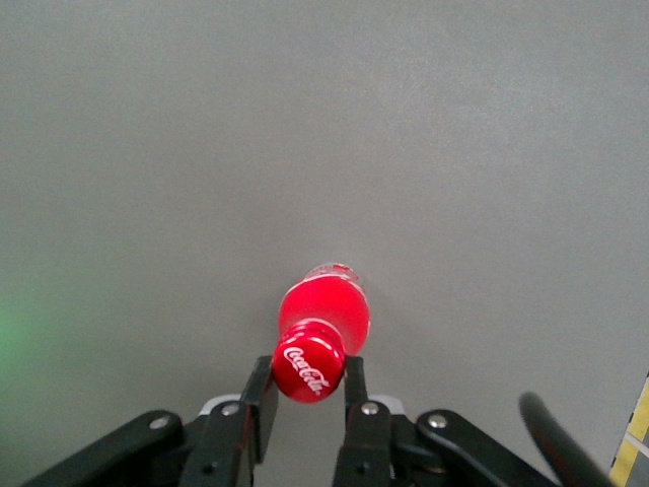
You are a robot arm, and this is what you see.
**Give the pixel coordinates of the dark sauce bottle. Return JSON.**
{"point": null}

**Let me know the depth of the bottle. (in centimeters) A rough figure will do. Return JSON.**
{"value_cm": 16}

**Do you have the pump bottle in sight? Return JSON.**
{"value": false}

